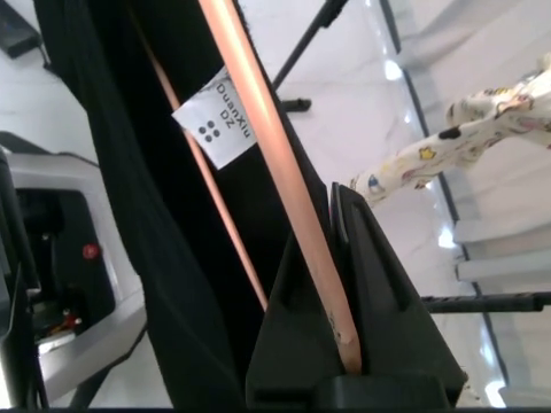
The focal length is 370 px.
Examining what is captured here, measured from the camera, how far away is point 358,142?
1443 mm

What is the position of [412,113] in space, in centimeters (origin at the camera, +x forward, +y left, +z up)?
(158.5, -60.3, 41.0)

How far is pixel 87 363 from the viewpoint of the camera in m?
0.737

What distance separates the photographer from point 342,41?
1547 millimetres

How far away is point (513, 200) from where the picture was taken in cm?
131.0

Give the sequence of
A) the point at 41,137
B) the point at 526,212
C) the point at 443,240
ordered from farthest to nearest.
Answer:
the point at 443,240
the point at 526,212
the point at 41,137

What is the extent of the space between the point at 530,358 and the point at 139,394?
1.348 m

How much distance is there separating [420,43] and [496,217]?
2.539 feet

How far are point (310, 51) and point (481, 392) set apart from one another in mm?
1502

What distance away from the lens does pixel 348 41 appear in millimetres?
1559

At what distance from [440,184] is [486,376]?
0.782m

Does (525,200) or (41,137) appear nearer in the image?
(41,137)

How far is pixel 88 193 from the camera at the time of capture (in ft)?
2.648

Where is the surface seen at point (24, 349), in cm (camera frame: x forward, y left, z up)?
(31.1, 20.4, -11.6)

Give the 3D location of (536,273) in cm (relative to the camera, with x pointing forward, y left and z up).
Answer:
(118.7, -88.4, -22.7)

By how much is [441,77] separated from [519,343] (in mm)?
1100

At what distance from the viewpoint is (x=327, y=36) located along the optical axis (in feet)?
4.983

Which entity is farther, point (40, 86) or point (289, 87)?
point (289, 87)

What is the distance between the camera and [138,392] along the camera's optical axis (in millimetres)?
966

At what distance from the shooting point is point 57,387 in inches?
27.78

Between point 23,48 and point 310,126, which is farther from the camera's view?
point 310,126

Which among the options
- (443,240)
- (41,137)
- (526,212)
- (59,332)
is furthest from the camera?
(443,240)

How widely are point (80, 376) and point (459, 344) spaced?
1283 millimetres
